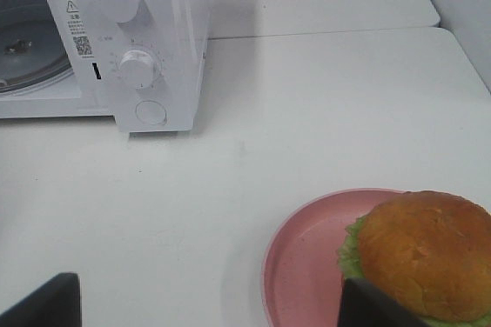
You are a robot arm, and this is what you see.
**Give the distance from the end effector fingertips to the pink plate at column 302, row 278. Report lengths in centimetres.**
28.2 cm

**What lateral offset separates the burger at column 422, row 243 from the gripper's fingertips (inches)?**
right 5.1 in

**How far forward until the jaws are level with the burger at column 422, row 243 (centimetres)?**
13.4 cm

